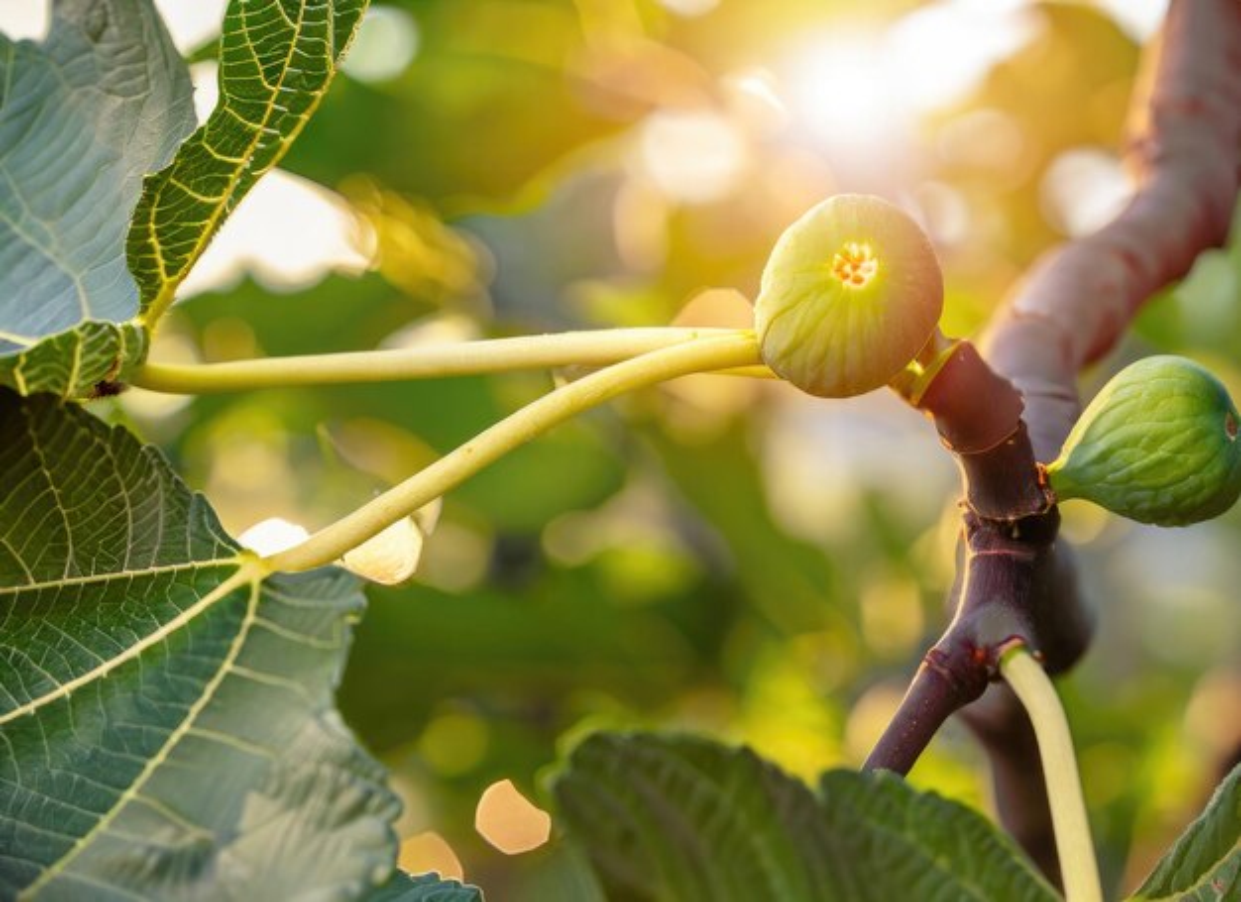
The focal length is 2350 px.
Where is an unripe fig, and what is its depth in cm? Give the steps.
Position in the image: (847, 296)
Edge pixels: (799, 387), (897, 209)
Span in pixels = sqrt((897 - 799)^2 + (387 - 209)^2) = 203 px
Real span ≈ 3.4 cm
Depth = focal length * real span / span in pixels = 2350 * 3.4 / 203 = 39.4 cm
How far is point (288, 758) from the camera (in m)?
0.380
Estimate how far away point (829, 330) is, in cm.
39.3
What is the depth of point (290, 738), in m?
0.382
